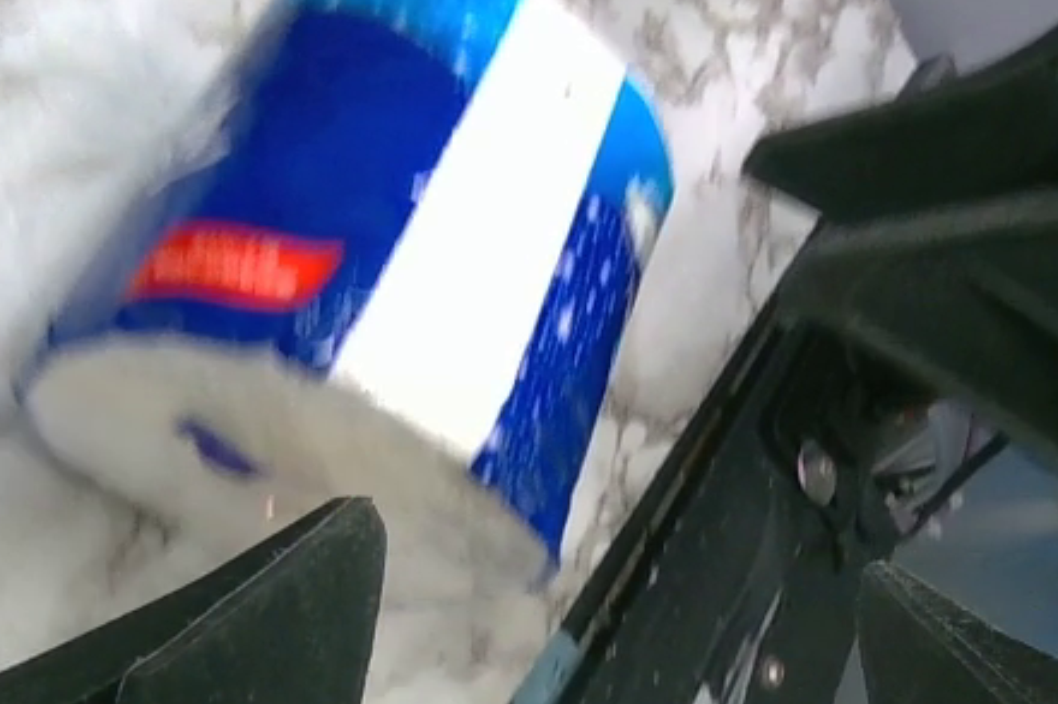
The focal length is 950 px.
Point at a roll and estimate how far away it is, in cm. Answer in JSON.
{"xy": [364, 289], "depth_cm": 15.2}
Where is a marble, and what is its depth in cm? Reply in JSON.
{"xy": [54, 13], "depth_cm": 22.1}
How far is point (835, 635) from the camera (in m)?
0.429
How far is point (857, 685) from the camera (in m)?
0.437
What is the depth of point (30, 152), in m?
0.212
